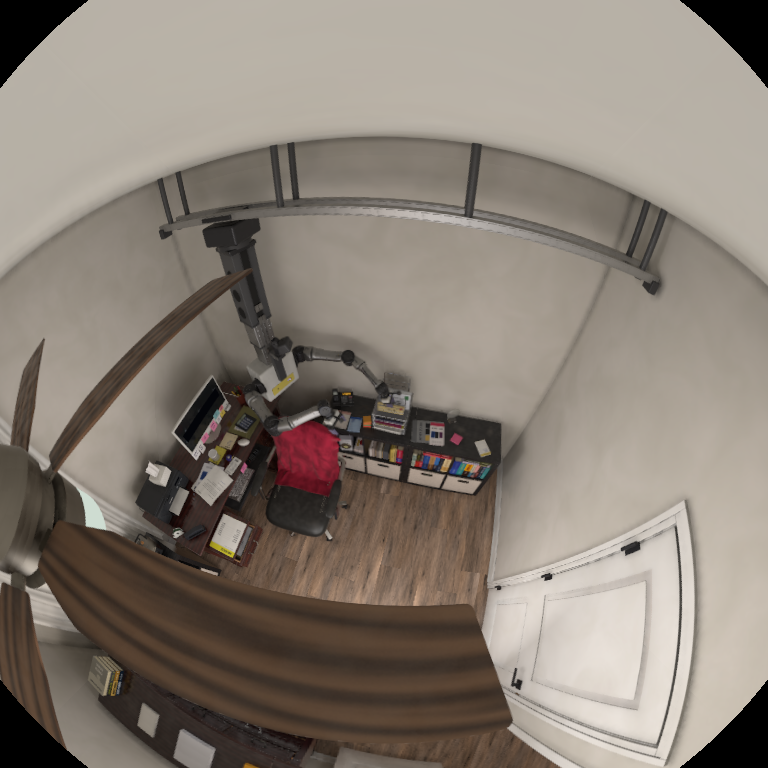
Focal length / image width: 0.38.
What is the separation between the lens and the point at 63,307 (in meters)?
0.956

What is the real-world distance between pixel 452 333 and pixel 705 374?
1.503 m

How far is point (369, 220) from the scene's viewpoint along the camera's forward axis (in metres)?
1.444

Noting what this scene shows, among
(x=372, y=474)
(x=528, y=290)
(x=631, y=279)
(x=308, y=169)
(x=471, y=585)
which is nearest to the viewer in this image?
(x=631, y=279)

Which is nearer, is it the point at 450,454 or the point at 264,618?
the point at 264,618

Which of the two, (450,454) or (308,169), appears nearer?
(308,169)

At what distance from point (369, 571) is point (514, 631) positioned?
1.333 meters

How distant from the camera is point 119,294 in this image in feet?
4.555

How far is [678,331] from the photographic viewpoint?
0.681m

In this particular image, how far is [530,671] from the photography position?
0.882 m

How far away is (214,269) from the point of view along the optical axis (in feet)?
6.266

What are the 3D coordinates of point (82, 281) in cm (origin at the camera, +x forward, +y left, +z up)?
(105.3, 191.2, 65.0)

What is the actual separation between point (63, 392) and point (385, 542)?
110.72 inches

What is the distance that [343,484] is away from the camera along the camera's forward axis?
276.3 cm

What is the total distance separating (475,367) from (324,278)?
1.219 metres

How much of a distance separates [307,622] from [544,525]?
6.126ft

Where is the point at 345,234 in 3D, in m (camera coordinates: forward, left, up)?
(1.537, 0.224, 0.869)

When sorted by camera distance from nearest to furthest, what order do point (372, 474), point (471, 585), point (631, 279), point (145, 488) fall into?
point (631, 279) → point (145, 488) → point (471, 585) → point (372, 474)

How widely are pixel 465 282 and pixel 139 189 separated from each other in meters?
2.386

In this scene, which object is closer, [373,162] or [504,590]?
[373,162]

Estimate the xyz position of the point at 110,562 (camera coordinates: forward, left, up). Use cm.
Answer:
(17.0, 29.3, -19.1)

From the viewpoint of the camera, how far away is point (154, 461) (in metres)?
1.956

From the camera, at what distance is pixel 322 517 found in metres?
2.014
